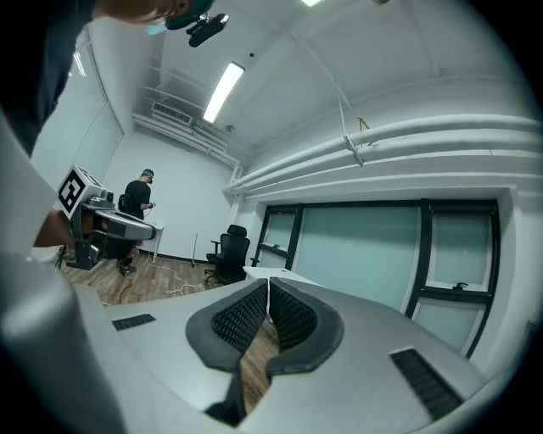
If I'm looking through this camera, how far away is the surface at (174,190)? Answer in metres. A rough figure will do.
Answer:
The camera is 2.56 metres from the surface at (174,190).
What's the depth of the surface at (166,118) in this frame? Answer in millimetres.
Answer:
Depth: 1858 millimetres.
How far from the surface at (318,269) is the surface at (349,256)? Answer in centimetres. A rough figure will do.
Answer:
Close to 49 centimetres.
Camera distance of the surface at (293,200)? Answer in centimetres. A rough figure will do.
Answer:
Maybe 212 centimetres.
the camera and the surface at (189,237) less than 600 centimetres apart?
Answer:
yes
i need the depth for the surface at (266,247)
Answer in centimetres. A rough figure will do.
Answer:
Approximately 259 centimetres.
